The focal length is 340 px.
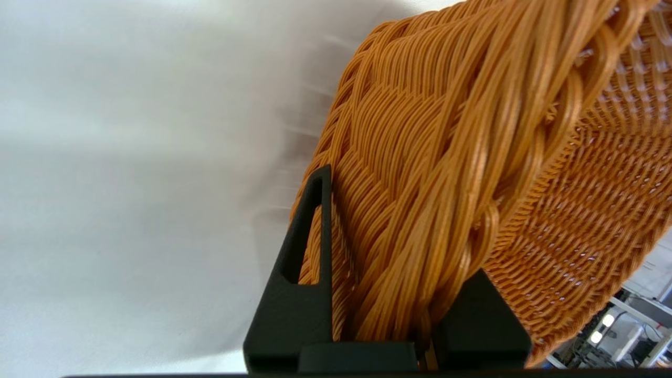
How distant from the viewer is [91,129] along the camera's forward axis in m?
0.117

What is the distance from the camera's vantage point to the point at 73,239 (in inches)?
5.05

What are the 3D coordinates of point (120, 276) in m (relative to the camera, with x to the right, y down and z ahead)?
(-0.095, 0.036, 0.144)

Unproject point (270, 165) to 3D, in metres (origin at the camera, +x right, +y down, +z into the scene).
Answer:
(-0.033, -0.013, 0.161)

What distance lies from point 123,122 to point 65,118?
16 mm

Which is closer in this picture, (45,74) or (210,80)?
(45,74)

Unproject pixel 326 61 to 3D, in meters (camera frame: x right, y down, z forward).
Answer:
(-0.006, -0.060, 0.154)

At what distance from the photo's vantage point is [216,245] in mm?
164

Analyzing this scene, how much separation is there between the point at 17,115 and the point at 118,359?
118 millimetres

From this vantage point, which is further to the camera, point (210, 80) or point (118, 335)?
point (118, 335)

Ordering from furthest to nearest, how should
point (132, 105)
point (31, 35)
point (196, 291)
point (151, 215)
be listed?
point (196, 291) > point (151, 215) > point (132, 105) > point (31, 35)

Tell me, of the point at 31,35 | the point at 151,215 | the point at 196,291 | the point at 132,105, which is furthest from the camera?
the point at 196,291

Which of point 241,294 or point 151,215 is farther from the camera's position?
point 241,294

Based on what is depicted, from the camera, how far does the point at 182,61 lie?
0.123 m

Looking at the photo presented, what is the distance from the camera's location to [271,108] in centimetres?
14.9

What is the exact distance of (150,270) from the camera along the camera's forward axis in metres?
0.150

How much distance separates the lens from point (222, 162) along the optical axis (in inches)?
5.81

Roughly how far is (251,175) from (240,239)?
3.4 centimetres

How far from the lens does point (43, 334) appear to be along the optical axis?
13.8cm

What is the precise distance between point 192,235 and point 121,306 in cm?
4.4

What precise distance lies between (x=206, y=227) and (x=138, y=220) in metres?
0.028

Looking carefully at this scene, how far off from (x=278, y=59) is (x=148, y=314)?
132 mm

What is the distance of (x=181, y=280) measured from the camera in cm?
16.1
